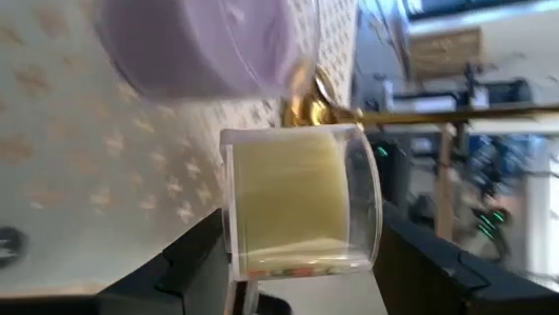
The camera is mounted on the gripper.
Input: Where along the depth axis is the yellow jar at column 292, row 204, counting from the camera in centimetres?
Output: 9.6
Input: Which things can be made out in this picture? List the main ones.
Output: Clear jar with yellow contents, lilac container, patterned surface, gold-coloured metal piece, dark gripper fingers
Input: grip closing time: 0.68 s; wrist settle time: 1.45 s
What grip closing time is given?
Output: 0.68 s
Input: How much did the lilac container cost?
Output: Can't tell from the photo
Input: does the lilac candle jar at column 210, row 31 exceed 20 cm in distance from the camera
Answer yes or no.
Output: no
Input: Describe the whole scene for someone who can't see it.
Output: A clear jar with pale yellow contents is held between dark gripper fingers. Behind it are a lilac container, a gold-coloured metal piece and a pale surface with a tan pattern. The right side shows a blurry, tilted view of a cluttered room.
